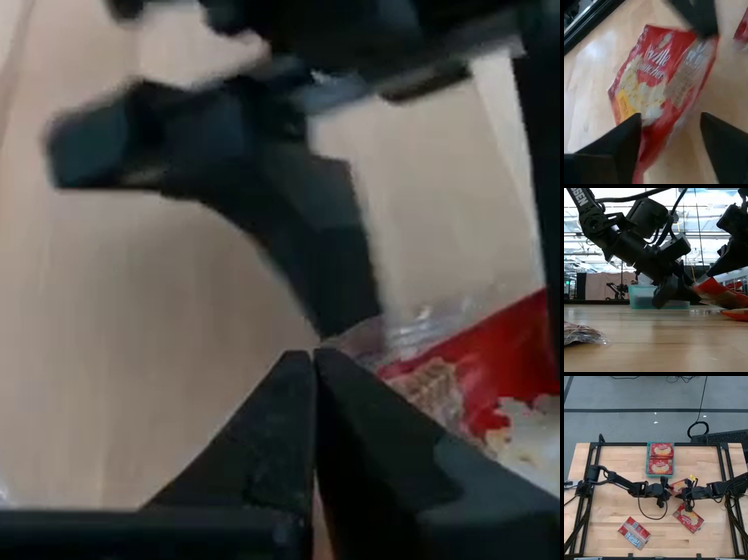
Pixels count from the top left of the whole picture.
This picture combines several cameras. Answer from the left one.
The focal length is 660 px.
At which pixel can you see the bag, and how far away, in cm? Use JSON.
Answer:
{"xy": [542, 432], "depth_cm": 13.9}

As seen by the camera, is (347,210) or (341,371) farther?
(347,210)

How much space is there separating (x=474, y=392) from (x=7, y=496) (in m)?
0.117

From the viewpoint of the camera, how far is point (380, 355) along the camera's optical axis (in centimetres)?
15.1

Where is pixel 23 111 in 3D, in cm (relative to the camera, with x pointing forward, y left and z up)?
(23.6, 9.6, 6.3)

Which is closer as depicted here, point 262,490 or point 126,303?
point 262,490

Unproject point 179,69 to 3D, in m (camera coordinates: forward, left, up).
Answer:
(0.254, 0.040, 0.084)

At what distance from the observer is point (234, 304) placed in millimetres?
199

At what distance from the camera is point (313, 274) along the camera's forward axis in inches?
6.08

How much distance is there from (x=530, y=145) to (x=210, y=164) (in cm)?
6.8

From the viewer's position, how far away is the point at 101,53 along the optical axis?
256mm

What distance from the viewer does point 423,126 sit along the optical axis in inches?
9.75

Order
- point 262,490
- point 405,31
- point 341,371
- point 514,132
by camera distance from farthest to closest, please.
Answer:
point 514,132
point 405,31
point 341,371
point 262,490

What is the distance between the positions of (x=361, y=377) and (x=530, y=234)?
152mm

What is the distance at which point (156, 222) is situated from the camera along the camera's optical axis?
0.213 m

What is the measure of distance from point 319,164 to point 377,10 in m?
0.050

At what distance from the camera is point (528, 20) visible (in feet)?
0.399

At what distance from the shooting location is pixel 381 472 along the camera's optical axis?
0.068 m
